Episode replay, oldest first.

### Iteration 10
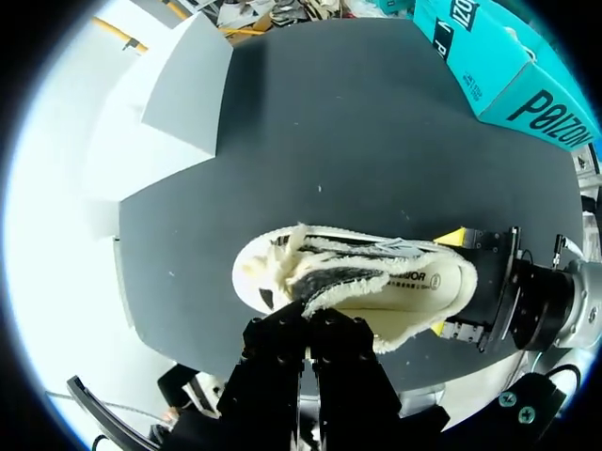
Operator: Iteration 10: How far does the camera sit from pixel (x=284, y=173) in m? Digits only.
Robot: 0.239

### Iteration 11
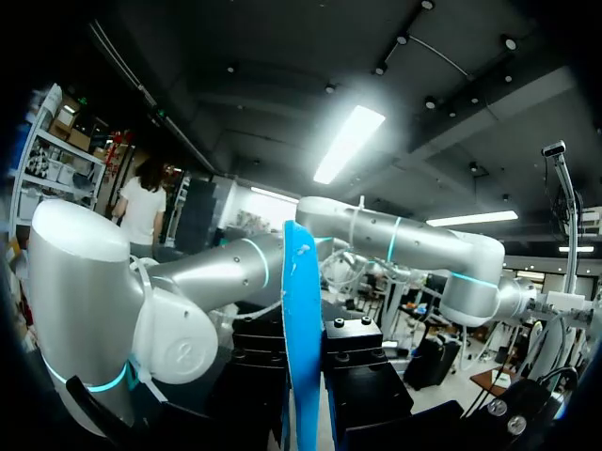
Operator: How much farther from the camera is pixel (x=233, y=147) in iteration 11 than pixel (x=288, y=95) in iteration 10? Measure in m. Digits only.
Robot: 3.390
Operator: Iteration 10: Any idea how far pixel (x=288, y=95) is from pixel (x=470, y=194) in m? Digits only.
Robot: 0.283

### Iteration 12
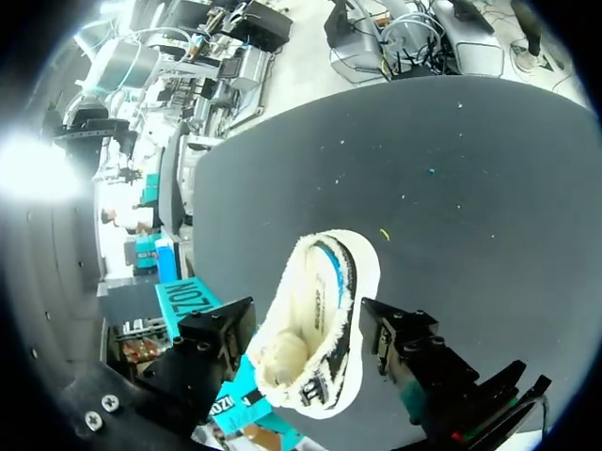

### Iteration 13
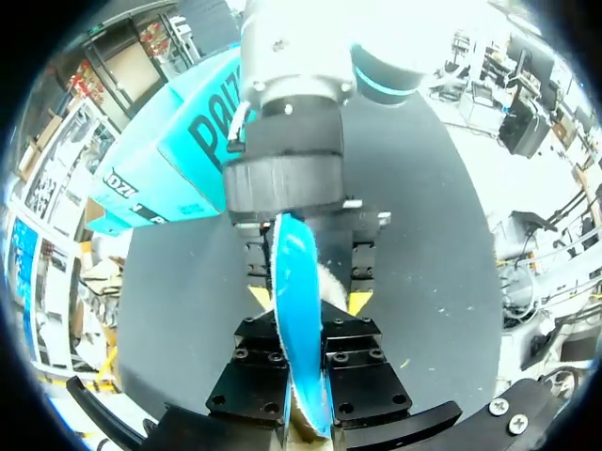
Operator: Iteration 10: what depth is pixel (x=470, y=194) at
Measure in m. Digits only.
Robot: 0.184
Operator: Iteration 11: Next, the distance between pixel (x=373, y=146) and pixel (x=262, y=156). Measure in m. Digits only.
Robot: 2.225
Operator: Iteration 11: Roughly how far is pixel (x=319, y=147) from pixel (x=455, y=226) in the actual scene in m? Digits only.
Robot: 3.434
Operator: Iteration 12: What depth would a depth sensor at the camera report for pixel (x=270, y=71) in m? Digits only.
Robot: 1.414
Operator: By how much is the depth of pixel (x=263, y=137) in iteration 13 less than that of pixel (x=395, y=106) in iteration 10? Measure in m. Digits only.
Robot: 0.091
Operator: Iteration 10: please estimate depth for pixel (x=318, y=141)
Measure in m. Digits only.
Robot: 0.229
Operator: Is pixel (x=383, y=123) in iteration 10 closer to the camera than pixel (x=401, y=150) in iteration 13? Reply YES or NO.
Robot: YES
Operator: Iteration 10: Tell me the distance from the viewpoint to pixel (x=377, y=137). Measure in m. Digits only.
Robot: 0.212
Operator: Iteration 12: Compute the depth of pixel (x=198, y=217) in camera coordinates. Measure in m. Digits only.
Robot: 0.526
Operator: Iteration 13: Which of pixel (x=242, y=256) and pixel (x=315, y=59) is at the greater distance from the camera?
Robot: pixel (x=242, y=256)
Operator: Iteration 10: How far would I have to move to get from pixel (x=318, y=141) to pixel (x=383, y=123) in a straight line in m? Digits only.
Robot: 0.087
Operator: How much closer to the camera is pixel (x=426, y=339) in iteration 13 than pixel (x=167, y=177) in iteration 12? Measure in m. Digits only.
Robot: 0.983
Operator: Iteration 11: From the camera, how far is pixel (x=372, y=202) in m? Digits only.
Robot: 4.297
